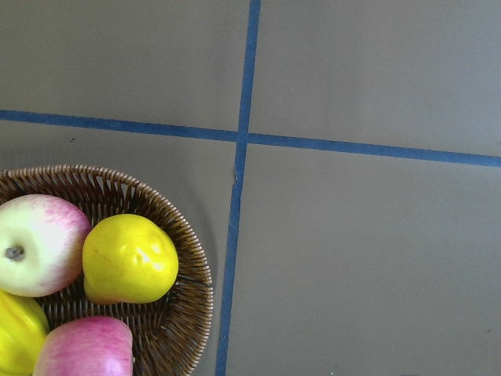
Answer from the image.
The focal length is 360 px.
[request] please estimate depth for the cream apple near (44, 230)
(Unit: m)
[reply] Roughly 0.267 m.
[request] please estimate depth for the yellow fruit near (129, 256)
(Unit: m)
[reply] Roughly 0.268 m.
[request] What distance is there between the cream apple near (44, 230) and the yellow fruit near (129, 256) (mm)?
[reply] Around 66 mm.
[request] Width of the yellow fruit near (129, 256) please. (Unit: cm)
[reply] The yellow fruit near (129, 256): about 7.1 cm.
